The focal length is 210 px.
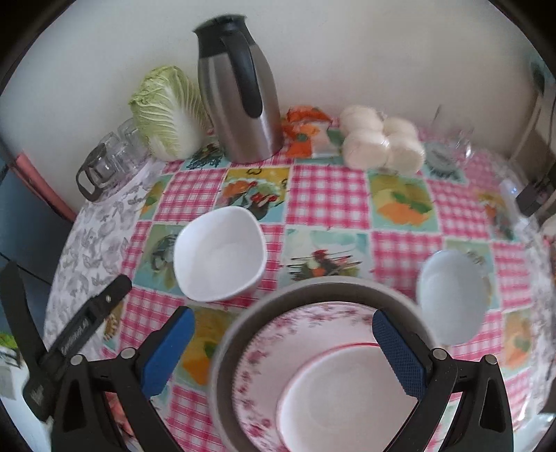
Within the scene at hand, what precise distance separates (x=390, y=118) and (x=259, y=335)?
0.40m

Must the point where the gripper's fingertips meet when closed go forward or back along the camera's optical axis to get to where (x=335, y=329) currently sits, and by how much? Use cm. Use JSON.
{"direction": "forward", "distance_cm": 7.1}

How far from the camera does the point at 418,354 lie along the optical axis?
63 mm

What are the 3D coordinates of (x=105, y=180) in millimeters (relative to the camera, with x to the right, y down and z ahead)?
(-475, -173, 407)

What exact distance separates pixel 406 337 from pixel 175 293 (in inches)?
11.44

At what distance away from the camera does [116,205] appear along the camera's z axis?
0.39 metres

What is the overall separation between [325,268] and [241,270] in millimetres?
109

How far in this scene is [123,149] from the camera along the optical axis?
1.168ft

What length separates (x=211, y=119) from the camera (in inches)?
12.14

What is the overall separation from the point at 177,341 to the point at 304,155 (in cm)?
33.5

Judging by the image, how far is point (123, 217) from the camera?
1.200 feet

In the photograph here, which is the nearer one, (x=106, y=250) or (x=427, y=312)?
(x=427, y=312)

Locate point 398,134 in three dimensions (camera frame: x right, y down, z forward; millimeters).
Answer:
(189, -179, 274)

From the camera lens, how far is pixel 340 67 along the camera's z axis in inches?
12.83

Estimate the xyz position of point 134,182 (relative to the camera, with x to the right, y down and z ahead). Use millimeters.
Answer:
(-351, -150, 405)

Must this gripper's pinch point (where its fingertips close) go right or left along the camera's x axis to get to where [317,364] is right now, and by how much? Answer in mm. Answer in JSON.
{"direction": "right", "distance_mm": 35}

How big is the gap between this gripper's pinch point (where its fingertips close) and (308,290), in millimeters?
74

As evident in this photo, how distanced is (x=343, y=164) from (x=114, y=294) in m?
0.37

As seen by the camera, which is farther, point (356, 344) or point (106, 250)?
point (106, 250)

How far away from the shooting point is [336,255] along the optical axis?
274 millimetres

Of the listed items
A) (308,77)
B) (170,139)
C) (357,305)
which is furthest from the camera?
(308,77)

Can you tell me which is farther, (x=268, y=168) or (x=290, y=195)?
(x=268, y=168)

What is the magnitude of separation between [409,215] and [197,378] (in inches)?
14.87

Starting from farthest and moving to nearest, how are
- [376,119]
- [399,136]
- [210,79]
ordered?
1. [376,119]
2. [399,136]
3. [210,79]

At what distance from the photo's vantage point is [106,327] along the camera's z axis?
10.23 inches

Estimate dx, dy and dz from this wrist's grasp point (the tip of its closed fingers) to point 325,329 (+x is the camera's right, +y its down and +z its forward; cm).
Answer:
(4.3, 4.9, 7.2)

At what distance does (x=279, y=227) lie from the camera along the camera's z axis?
302 millimetres
